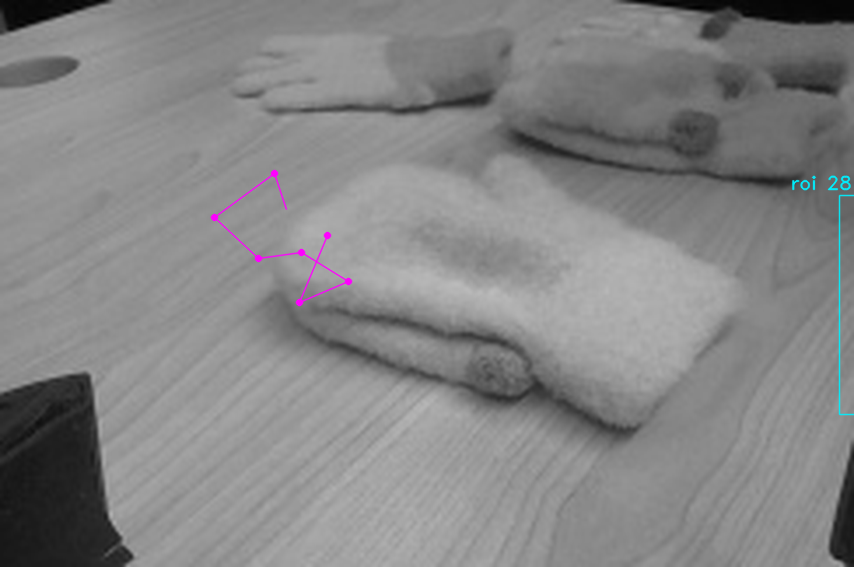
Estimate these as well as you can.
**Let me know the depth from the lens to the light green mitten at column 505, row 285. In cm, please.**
About 19.6 centimetres.

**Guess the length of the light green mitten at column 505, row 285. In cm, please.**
It's 11.0 centimetres long.

